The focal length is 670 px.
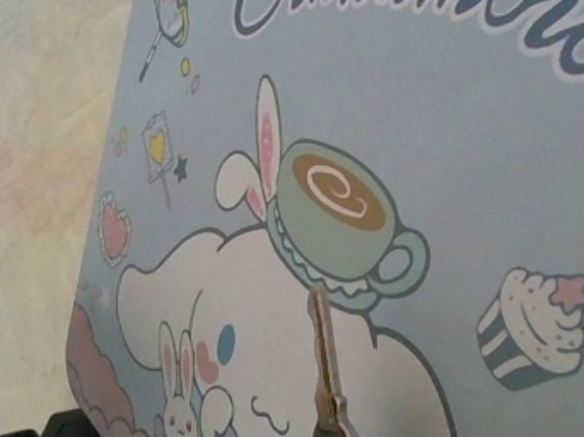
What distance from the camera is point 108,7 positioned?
37.6 centimetres

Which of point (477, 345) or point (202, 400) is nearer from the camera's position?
point (477, 345)

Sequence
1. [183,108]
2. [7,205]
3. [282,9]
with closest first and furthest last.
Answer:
[282,9]
[183,108]
[7,205]

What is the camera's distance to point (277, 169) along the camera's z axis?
0.12m

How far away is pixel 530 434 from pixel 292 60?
0.237 ft

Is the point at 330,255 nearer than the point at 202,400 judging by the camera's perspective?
Yes

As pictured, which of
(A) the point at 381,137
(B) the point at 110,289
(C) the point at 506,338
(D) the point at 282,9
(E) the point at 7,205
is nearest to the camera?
(C) the point at 506,338

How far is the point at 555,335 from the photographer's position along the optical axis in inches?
2.89

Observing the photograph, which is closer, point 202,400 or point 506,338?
point 506,338

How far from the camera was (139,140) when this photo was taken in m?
0.16

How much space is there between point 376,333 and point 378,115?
0.03 m

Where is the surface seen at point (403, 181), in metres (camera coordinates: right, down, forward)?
(0.016, -0.005, 0.094)

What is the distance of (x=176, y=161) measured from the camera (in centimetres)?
14.6

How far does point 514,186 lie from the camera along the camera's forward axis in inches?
3.15

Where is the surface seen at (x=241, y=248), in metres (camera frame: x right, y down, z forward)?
(-0.009, 0.006, 0.125)

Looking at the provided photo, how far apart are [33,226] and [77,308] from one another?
0.28m

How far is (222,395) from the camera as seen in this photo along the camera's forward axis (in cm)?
12.7

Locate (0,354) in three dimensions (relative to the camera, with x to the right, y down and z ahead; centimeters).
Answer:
(-20.2, 9.5, 47.0)

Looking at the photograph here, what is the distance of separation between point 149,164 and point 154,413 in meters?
0.06

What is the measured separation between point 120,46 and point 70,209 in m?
0.10

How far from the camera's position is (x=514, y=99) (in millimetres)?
82

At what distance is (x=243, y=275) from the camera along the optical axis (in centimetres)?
12.4

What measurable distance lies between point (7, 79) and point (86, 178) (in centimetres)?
17.2
